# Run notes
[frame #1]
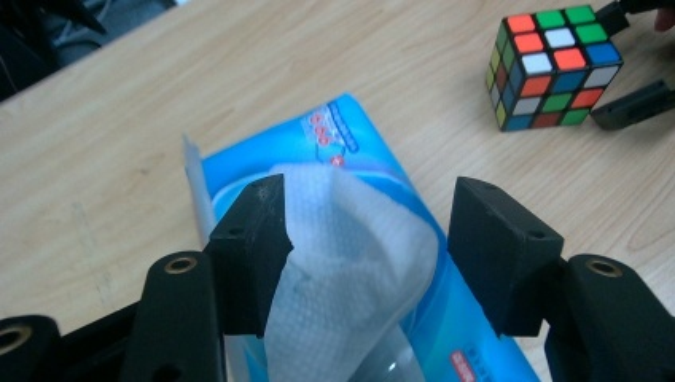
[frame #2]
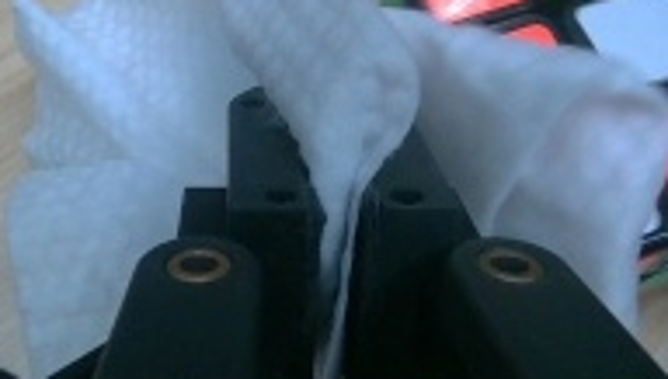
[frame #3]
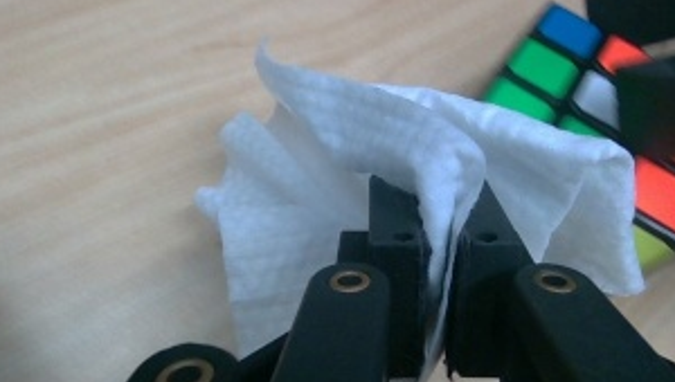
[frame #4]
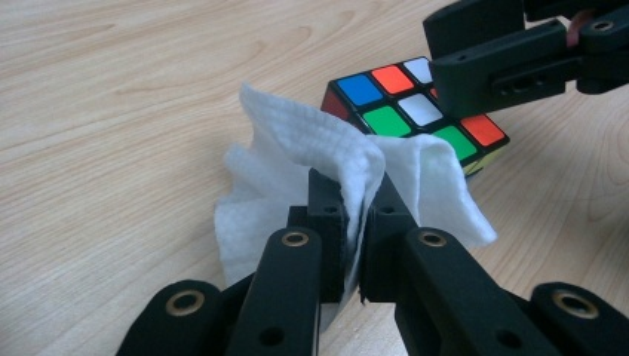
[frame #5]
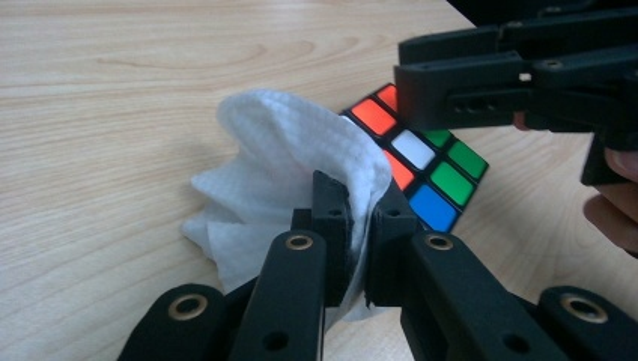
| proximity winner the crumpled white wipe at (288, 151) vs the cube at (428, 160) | the crumpled white wipe |
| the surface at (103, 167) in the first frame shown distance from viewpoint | 305 mm |
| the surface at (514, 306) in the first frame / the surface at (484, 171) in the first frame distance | 183 mm |
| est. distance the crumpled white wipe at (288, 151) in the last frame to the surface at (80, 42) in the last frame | 146 mm |
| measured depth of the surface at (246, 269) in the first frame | 74 mm |
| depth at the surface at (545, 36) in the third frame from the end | 125 mm |
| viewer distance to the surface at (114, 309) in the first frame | 241 mm |
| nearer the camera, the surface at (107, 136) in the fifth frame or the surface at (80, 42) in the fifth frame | the surface at (107, 136) in the fifth frame |
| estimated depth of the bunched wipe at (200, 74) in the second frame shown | 108 mm |
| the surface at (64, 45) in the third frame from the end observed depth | 183 mm |
